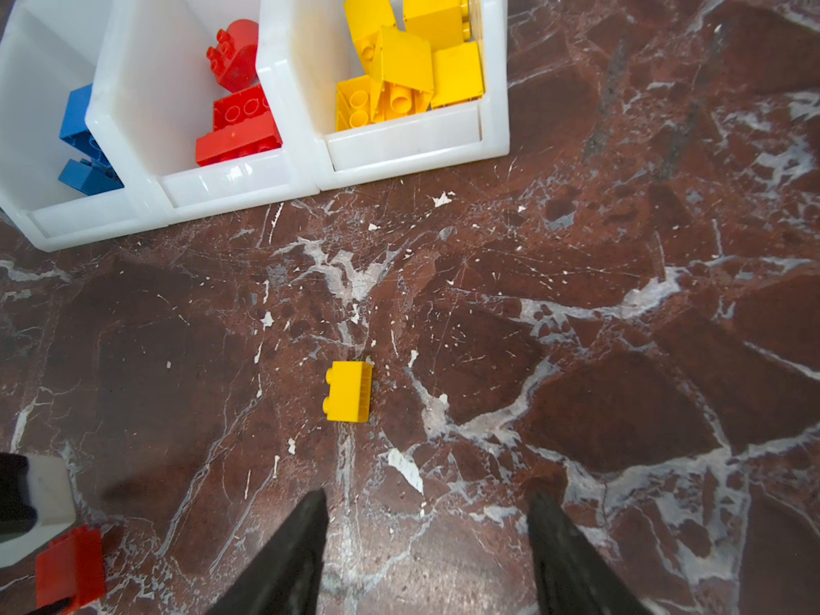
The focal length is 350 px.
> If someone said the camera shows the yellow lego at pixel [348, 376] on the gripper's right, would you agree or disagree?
Disagree.
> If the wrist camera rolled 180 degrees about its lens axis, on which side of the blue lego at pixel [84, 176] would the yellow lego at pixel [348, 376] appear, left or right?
Left.
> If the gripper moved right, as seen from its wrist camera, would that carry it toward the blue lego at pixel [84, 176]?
No.
